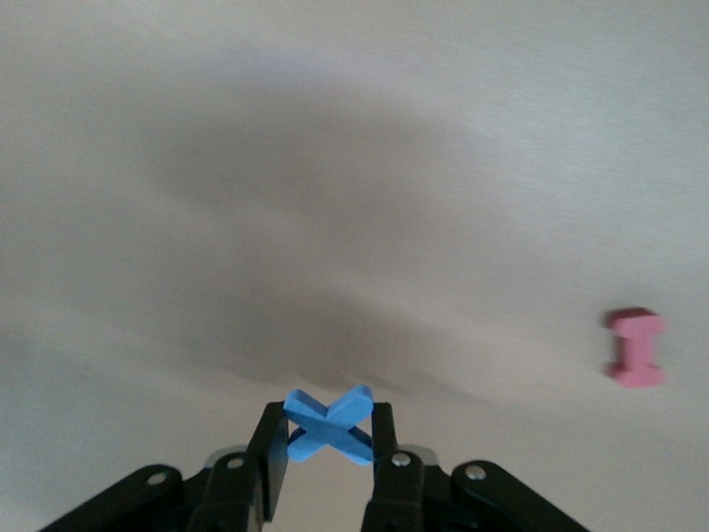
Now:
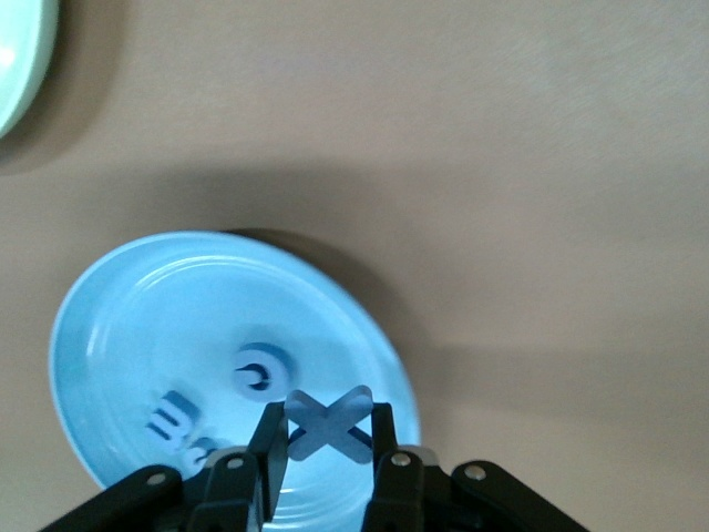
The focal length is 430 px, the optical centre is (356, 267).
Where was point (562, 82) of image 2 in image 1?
[50, 71]
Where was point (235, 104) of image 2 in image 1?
out of view
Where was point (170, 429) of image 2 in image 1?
out of view
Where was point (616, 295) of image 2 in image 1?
[88, 292]
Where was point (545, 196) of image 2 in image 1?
[32, 176]
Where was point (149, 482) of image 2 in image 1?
on the gripper
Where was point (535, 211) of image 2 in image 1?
[22, 186]
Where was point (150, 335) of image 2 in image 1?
out of view
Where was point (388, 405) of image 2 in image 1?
on the gripper
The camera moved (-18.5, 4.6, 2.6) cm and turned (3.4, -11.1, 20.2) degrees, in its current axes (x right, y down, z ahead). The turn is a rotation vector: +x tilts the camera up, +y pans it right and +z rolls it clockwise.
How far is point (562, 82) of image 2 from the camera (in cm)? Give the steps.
In image 1: (50, 71)
Lens distortion: small
Corrected for the turn = (50, 71) rotated by (-3.4, 11.1, -20.2) degrees = (128, 209)
Shift in x = 128 - 562 = -434 px
Pixels from centre = 128 - 356 = -228 px
Depth = (focal length * move right - pixels from centre * move ahead) / shift = (430 * (-18.5) - (-228) * 2.6) / (-434) = (-7955 - (-592.8)) / (-434) = -7362.2 / (-434) = 17.0 cm
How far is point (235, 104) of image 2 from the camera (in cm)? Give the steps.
In image 1: out of view, so can't triangulate
Depth by eye ~ 19.5 cm
